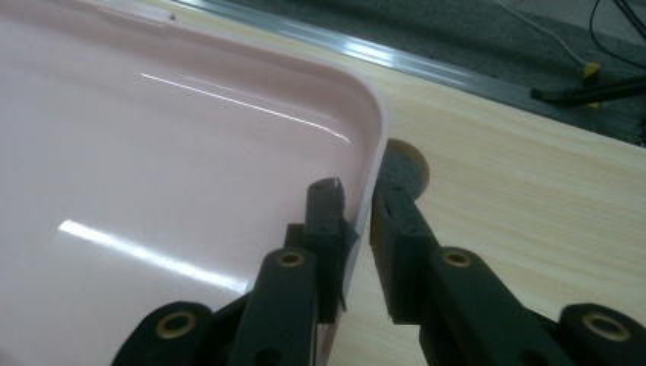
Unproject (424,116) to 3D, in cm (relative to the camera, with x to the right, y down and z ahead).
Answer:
(7.7, -5.0, 25.0)

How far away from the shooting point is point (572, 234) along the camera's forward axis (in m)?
0.220

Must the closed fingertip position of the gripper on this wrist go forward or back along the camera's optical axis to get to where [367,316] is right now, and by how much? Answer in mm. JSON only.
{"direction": "forward", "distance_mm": 82}

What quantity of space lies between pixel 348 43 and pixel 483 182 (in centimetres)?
97.2

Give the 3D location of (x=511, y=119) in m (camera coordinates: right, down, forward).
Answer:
(0.145, -0.049, 0.253)

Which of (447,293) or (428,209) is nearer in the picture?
(447,293)

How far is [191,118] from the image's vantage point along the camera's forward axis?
0.184m

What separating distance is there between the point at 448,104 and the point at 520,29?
116.8 centimetres

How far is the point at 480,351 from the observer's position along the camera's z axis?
49mm

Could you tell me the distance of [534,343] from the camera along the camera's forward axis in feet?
0.158

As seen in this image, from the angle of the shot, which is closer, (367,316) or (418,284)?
(418,284)

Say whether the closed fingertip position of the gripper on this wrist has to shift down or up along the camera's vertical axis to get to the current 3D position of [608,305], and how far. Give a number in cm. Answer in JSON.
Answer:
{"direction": "down", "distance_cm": 6.9}

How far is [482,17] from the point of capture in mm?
1160

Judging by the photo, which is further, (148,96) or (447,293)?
(148,96)

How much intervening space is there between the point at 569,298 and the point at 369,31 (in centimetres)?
109.6

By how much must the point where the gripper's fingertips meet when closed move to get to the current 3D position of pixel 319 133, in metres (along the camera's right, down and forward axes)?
(-0.011, -0.032, 0.059)

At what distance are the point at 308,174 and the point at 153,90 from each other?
0.105 meters

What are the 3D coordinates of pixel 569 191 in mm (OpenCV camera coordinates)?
(174, 6, 232)

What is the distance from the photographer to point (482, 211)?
223 mm

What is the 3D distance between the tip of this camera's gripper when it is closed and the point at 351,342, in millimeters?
114

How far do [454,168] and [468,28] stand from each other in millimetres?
1126

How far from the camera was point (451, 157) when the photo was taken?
0.238m

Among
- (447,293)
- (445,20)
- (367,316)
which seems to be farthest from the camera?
(445,20)

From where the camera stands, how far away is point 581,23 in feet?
3.810

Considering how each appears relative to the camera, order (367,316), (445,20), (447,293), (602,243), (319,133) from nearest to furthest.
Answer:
(447,293)
(319,133)
(367,316)
(602,243)
(445,20)

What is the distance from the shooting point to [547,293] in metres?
0.204

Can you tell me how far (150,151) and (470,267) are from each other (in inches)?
6.88
